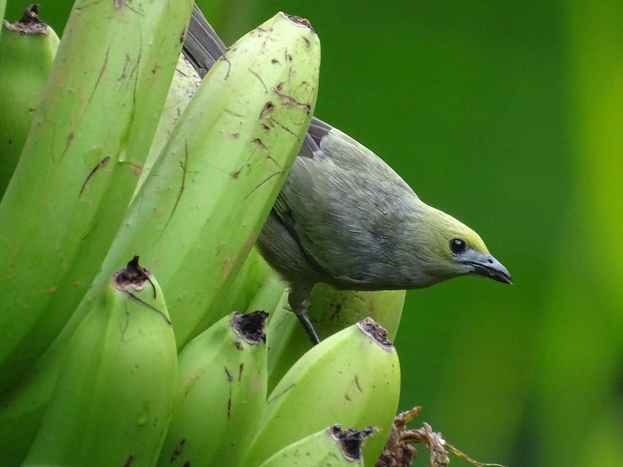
(1) Estimate the distance from the camera to the green banana @ (223, 170). Measure in centimeters.
Solution: 31.4 centimetres
(2) Estimate the distance from the camera to the bird. Measure in centimeters.
Solution: 46.3 centimetres
(3) Estimate the distance from the camera to pixel (293, 195). Measure in centimeters.
Solution: 46.3 centimetres
(4) Estimate the distance from the camera to pixel (216, 271). Measure in centimeters.
Solution: 30.8 centimetres
(5) Estimate the distance from the camera to pixel (334, 3). Measure in centimeters.
Solution: 47.7 centimetres
(6) Estimate the distance from the camera to pixel (506, 0). Measure in centimeters.
Solution: 47.9 centimetres
(7) what's the real distance the bird @ (352, 217) to the green banana @ (223, 170)
Measure in centimeters.
Solution: 15.6 centimetres
